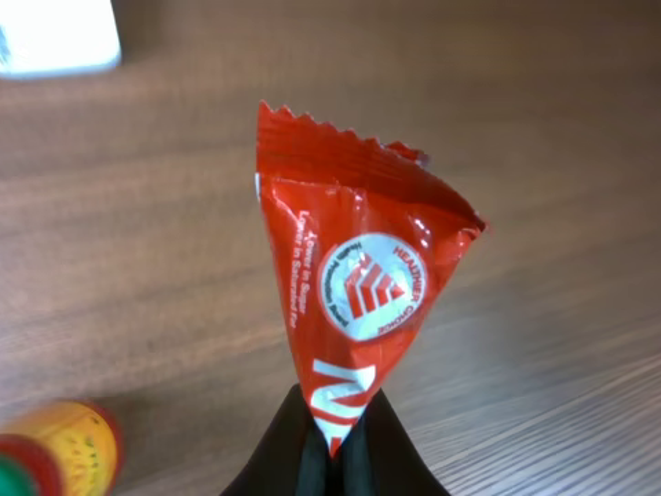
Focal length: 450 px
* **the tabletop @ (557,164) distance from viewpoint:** 17.3 inches.
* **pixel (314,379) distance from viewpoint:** 2.7 inches.
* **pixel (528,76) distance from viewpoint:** 18.2 inches.
